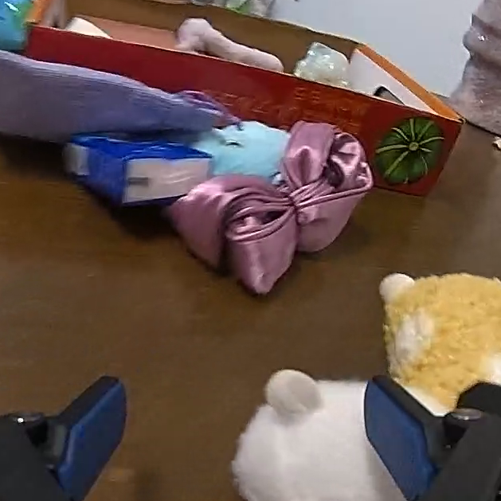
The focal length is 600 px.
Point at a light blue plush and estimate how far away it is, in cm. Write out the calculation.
Location: (247, 148)
Edge pixels: (191, 144), (284, 152)
Apparent size = √((284 − 191)² + (152 − 144)²) = 93 px
Physical size ≈ 5.3 cm
Depth = focal length × physical size / apparent size = 600 × 5.3 / 93 = 34.2 cm
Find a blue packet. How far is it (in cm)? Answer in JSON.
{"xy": [137, 172], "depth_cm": 28.5}
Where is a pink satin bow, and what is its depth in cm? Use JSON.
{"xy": [274, 209], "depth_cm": 30.1}
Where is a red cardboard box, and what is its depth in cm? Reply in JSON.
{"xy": [250, 84], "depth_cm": 38.9}
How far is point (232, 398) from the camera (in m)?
0.23
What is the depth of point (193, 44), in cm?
52.4
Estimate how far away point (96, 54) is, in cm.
35.5
